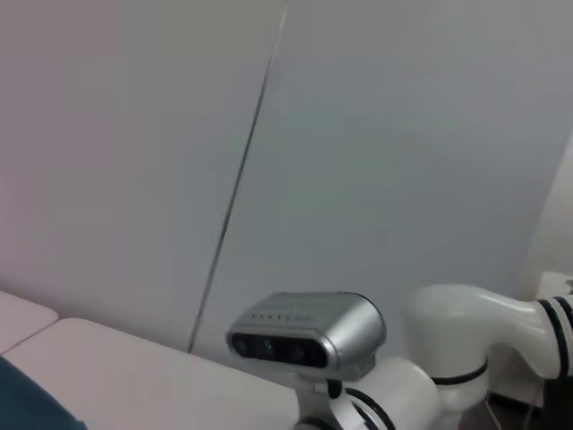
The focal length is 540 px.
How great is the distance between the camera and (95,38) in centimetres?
73.6

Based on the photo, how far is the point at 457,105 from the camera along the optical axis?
2.232 ft

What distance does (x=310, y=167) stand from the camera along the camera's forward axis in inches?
28.30

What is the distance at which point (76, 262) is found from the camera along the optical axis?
78.8cm

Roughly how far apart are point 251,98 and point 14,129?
34.0cm

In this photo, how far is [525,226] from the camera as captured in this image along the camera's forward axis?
689 millimetres

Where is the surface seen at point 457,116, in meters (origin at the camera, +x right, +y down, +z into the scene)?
(0.221, -0.126, 0.682)

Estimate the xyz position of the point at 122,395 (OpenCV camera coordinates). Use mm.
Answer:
(-178, 200, 621)

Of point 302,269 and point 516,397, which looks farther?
point 516,397

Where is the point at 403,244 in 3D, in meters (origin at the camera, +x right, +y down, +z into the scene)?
(0.161, 0.034, 0.714)

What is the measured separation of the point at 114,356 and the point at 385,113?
464mm

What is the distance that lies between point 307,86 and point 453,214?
24.9 centimetres

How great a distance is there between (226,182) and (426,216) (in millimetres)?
268

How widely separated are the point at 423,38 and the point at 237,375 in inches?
19.52

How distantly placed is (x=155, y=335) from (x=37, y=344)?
162mm

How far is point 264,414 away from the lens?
0.663m

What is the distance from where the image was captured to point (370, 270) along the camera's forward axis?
725mm

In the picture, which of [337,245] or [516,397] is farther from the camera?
[516,397]

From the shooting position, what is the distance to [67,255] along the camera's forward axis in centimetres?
78.8

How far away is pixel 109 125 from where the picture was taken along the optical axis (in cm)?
75.1
